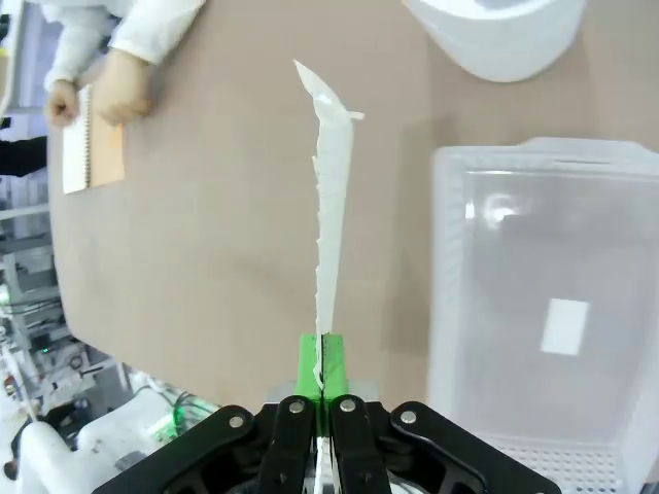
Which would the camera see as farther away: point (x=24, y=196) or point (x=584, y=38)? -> Point (x=24, y=196).
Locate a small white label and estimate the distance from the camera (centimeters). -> (x=564, y=326), 28cm
